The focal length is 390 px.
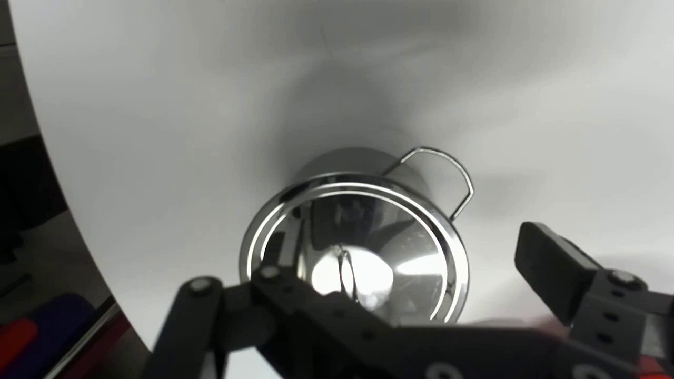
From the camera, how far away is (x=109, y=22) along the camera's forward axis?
20.7 cm

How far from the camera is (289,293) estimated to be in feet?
0.349

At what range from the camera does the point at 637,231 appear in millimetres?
223

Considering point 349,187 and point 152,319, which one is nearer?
point 349,187

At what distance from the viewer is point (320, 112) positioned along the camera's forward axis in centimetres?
21.3

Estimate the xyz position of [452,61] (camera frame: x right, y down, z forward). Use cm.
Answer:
(5.9, -6.6, 19.7)

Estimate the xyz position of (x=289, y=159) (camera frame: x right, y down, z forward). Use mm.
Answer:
(-28, -18, 225)

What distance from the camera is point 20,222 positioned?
373 millimetres

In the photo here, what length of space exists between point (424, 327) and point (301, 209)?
0.083m

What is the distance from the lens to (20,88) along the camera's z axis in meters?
0.955

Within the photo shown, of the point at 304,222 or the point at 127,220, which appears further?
the point at 127,220

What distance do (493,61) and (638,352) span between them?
15.3cm

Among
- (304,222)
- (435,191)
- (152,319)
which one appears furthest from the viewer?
(152,319)

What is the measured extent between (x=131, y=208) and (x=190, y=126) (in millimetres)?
71

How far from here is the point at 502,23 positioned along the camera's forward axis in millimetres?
189

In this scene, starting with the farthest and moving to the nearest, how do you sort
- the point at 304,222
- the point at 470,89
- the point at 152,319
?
1. the point at 152,319
2. the point at 470,89
3. the point at 304,222

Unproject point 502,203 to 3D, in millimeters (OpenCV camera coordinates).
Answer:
(96, 7, 224)

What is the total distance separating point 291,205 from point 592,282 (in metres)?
0.108

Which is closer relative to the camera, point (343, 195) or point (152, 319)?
point (343, 195)

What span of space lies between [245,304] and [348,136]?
0.421ft

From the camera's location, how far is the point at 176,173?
9.27 inches

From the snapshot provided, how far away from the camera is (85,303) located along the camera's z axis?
1.295 m

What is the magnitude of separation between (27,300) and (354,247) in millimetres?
1633
